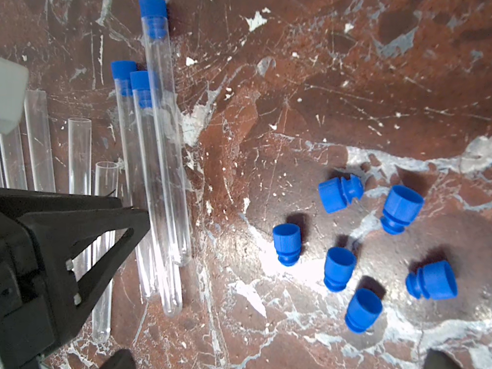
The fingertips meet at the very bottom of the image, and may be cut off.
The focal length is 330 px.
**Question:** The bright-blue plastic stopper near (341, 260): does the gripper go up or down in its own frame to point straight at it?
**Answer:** Down.

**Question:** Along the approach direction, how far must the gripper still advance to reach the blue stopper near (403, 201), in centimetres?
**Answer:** Around 6.9 centimetres.

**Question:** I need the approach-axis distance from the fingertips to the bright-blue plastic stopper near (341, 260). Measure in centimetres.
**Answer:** Around 7.4 centimetres.

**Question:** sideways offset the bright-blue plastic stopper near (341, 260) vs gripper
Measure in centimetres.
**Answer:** Right by 3.3 centimetres.

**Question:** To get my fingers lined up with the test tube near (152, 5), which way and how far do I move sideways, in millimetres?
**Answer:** Left by 75 millimetres.

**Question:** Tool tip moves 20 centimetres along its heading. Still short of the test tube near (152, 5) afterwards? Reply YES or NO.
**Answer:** NO.

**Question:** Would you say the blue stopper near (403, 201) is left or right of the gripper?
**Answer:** Right.

